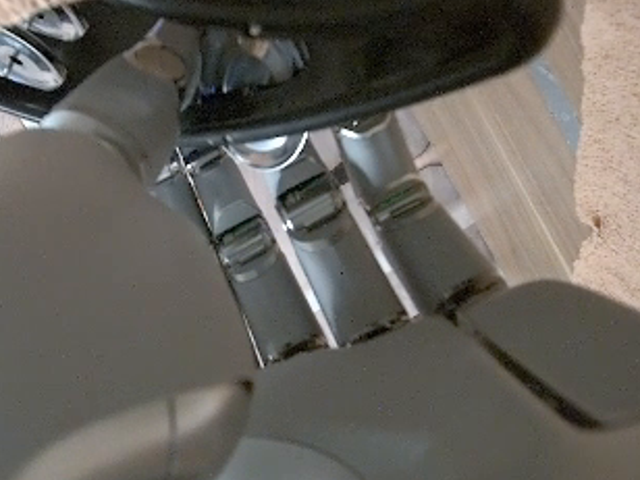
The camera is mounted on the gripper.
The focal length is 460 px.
Camera-to-surface at column 605, row 28 range?
[A] 415 mm [B] 856 mm [C] 201 mm
[C]

Camera-to-surface at column 609, row 400 range?
[A] 18 mm [B] 115 mm [C] 33 mm [D] 61 mm
[D]

Camera-to-surface at column 614, row 86 range?
[A] 218 mm [B] 117 mm
[A]

Camera-to-surface at column 599, row 158 range?
[A] 157 mm [B] 258 mm
[B]

Camera-to-surface at column 476, row 154 range?
[A] 244 mm [B] 742 mm [C] 426 mm
[C]

